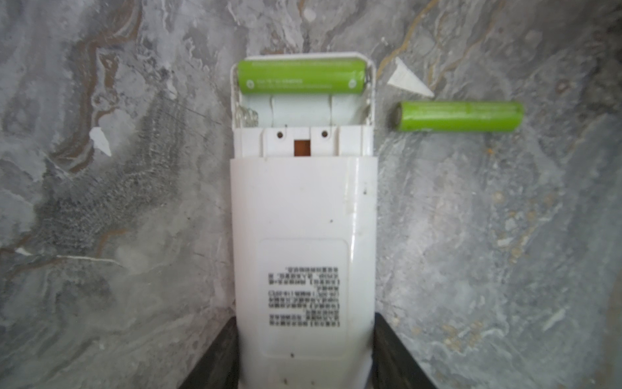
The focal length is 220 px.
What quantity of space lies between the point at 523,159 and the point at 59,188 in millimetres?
197

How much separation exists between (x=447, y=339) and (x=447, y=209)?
53 mm

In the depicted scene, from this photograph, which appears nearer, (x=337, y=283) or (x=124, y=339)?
(x=337, y=283)

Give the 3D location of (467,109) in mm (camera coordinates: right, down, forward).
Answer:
(57, -29, 85)

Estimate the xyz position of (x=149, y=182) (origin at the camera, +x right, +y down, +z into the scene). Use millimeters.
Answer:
(-70, -5, 95)

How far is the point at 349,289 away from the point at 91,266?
0.379 feet

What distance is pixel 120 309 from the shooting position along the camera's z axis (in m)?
0.10

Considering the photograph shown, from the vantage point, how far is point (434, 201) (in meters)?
0.09

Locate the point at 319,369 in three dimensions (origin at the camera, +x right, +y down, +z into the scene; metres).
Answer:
(0.003, 0.060, 0.080)

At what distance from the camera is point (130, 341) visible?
98 millimetres

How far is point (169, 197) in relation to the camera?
95mm

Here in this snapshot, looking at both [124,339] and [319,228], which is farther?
[124,339]

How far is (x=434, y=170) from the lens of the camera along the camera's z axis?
93mm

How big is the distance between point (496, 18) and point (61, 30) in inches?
6.94

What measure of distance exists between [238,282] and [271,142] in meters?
0.05

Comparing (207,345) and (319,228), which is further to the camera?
(207,345)

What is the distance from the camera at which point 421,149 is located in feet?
0.30

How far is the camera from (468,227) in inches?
3.70

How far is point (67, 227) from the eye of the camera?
9.6cm

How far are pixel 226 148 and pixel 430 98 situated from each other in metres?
0.09

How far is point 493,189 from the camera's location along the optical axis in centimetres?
9.3
